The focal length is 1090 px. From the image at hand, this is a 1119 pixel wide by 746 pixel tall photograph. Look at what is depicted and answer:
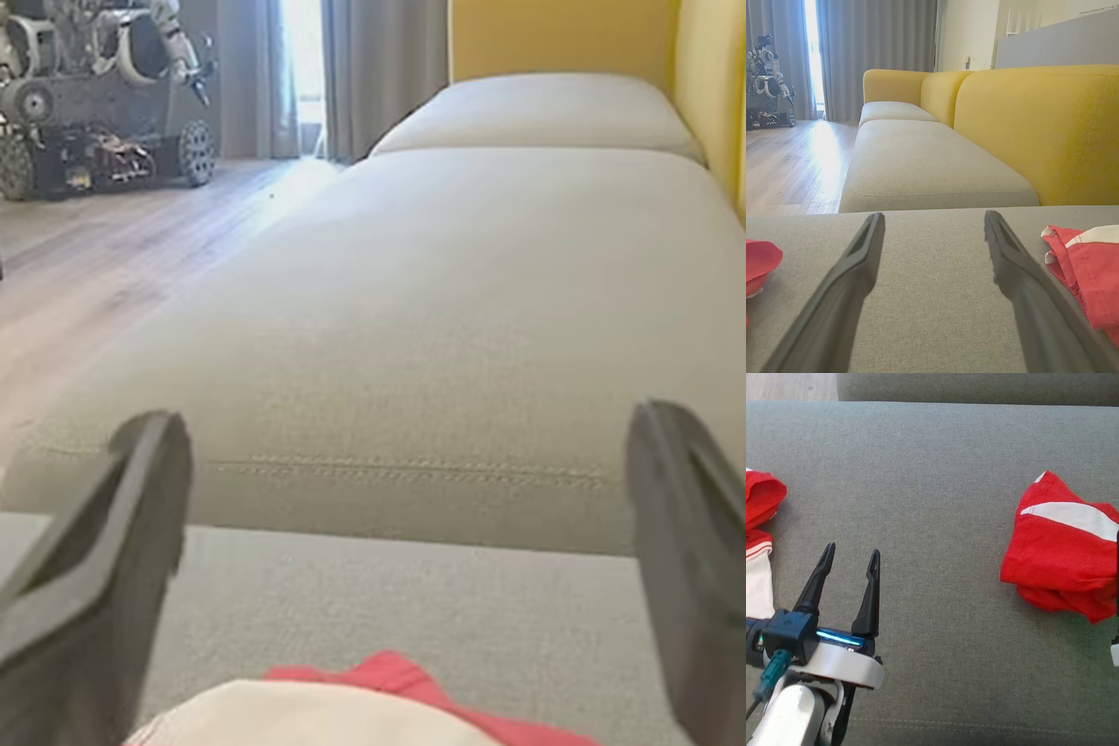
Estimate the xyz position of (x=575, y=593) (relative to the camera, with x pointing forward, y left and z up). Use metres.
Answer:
(0.425, -0.079, -0.086)

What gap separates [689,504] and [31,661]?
54 mm

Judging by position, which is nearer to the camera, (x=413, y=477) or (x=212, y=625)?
(x=212, y=625)

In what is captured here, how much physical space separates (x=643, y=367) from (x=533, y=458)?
0.125 m

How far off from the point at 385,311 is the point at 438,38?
3082 mm

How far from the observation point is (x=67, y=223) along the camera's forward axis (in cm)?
299.5

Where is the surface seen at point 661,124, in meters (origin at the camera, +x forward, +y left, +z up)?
(1.861, -0.498, 0.430)

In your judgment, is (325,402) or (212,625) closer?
(212,625)

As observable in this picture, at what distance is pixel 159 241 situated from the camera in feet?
9.008

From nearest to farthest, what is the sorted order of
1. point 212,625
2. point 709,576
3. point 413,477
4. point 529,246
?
point 709,576 < point 212,625 < point 413,477 < point 529,246

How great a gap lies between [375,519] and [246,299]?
0.311 m

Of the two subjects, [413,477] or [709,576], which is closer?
[709,576]

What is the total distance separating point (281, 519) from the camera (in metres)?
0.654

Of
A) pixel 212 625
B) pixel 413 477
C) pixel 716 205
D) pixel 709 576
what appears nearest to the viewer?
pixel 709 576

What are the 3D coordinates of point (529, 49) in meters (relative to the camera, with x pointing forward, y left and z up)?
(2.842, -0.410, 0.853)

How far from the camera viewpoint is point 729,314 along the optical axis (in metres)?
0.832

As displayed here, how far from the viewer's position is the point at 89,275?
8.066ft

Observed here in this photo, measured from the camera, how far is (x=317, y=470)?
2.156 feet

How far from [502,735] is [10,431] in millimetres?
1493

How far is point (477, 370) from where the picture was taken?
71.0 cm

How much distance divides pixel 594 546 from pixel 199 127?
3.120 meters

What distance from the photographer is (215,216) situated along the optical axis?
2993mm

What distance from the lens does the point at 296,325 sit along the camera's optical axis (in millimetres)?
806
